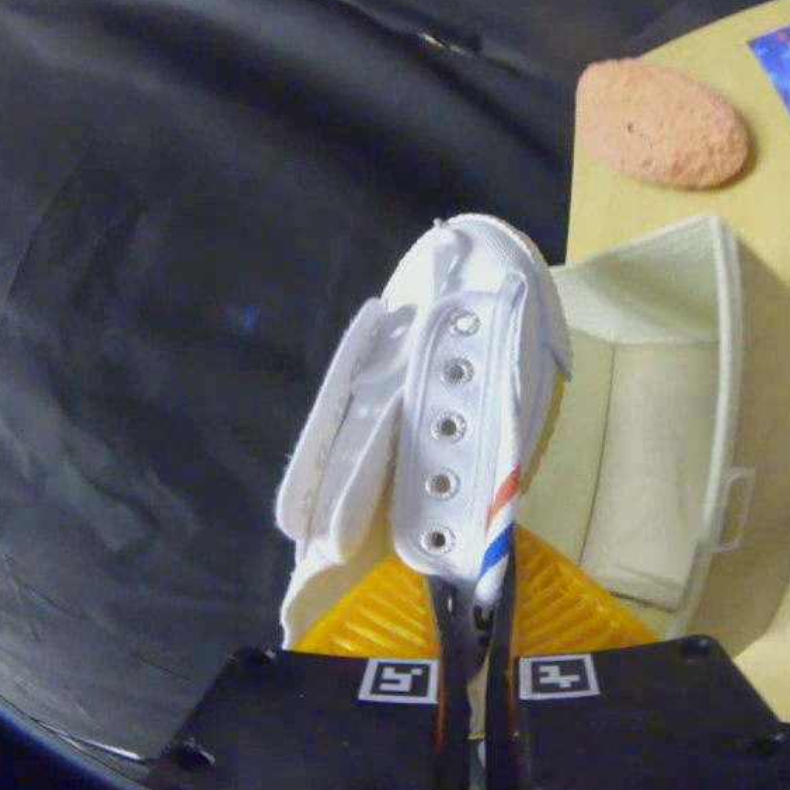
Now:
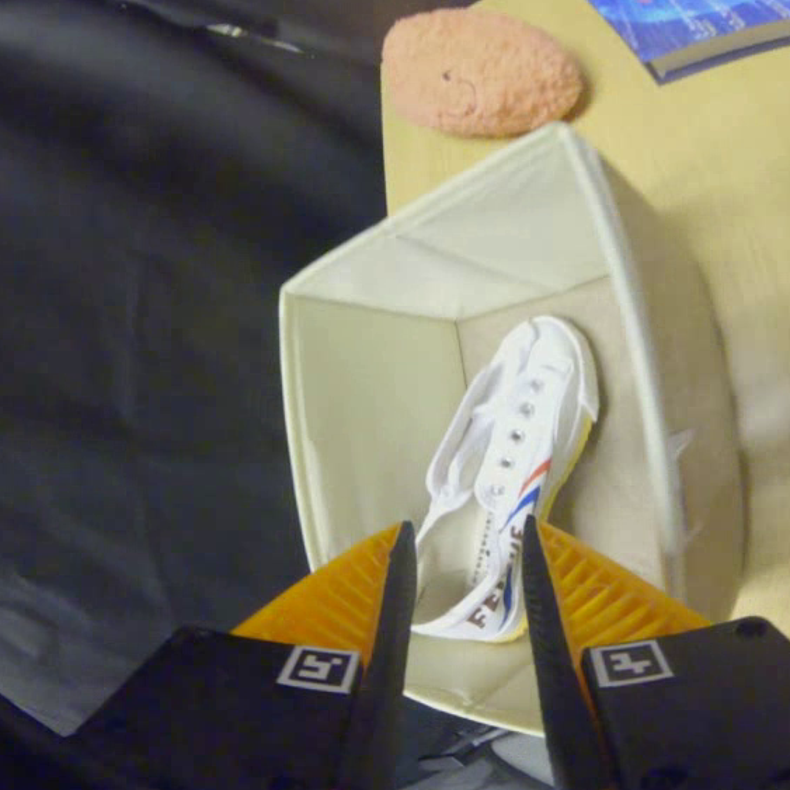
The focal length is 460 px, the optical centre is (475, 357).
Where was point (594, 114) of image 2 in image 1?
[757, 178]
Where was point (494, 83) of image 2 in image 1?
[669, 142]
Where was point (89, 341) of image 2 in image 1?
[277, 298]
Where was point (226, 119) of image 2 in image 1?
[434, 125]
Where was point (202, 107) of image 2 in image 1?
[412, 110]
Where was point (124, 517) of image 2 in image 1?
[262, 448]
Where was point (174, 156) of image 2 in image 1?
[382, 152]
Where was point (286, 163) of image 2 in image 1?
[486, 174]
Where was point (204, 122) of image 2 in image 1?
[412, 125]
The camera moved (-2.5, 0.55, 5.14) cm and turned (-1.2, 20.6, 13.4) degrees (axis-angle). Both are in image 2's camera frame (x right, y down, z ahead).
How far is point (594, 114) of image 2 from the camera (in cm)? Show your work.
Match in image 1: (757, 178)
Lens distortion: too large to triangulate
Depth by eye ≈ 31.5 cm
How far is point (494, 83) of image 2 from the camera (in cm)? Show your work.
Match in image 1: (669, 142)
Lens distortion: too large to triangulate
Depth by eye ≈ 27.5 cm
